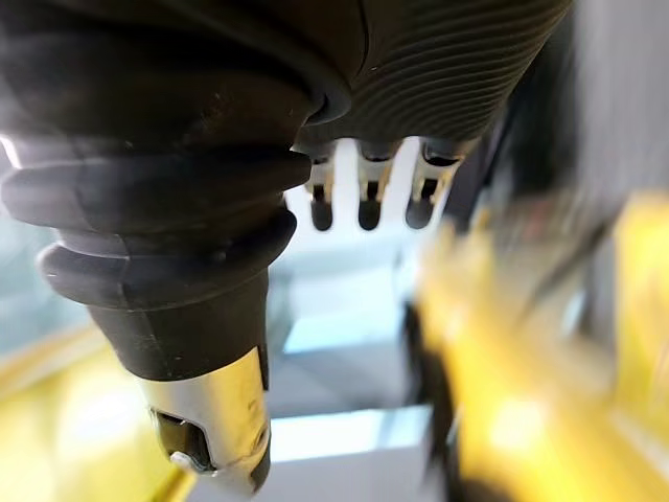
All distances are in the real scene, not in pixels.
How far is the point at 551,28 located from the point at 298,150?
0.077 metres

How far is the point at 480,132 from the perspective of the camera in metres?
0.105

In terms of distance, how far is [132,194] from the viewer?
0.045m

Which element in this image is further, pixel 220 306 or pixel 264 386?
pixel 264 386

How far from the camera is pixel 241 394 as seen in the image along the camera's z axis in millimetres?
75

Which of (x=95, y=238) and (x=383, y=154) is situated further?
(x=383, y=154)

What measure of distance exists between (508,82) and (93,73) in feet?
0.291

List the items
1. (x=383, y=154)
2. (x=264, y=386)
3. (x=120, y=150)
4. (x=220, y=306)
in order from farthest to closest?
1. (x=383, y=154)
2. (x=264, y=386)
3. (x=220, y=306)
4. (x=120, y=150)

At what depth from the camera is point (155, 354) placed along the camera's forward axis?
63mm

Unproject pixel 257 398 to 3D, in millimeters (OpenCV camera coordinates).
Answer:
(-18, 34, 81)

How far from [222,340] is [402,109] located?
7.5 centimetres

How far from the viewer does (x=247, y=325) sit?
0.232 feet

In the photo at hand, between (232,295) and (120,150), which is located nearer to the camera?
(120,150)

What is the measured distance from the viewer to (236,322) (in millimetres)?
68

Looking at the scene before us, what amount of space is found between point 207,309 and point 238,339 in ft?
0.039

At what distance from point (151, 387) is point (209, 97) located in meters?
0.060

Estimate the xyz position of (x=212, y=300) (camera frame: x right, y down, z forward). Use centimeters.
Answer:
(-2.3, 0.7, 6.2)

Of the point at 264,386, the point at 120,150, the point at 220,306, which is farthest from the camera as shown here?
the point at 264,386

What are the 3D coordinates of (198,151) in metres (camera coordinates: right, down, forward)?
(-0.020, -0.017, 0.048)

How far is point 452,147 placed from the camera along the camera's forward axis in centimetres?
11.6

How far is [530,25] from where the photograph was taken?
63mm

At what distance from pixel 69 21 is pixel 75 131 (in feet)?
0.041

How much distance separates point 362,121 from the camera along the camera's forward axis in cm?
9.1
